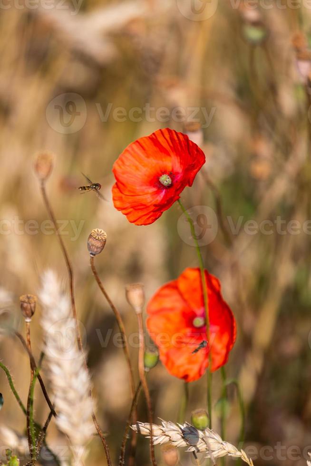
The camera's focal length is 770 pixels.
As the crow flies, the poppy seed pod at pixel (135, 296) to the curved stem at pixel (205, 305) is 1.5 in.
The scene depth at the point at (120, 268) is 26.0 in.
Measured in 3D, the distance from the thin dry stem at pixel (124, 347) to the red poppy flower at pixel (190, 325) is 2.8 in.
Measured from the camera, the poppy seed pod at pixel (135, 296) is 16.8 in away.
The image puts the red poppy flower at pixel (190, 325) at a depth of 19.0 in.
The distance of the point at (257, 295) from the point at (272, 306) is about 2.0 in.
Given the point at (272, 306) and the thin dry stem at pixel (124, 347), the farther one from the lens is the point at (272, 306).
